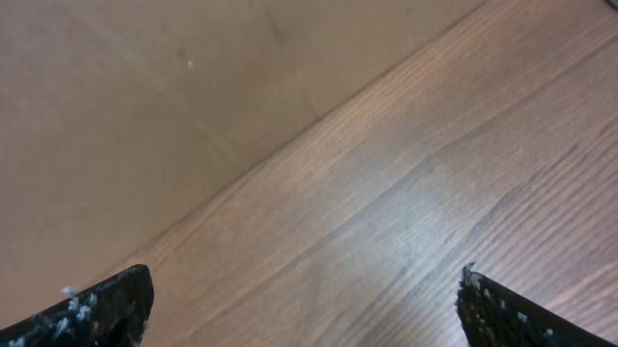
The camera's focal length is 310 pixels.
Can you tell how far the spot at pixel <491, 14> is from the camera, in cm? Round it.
Close to 50 cm.
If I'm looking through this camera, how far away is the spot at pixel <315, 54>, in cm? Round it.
41 cm, roughly.
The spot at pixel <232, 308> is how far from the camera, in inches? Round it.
I'd say 17 in.
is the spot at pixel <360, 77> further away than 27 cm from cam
Yes.
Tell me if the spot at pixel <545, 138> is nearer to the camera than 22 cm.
No.
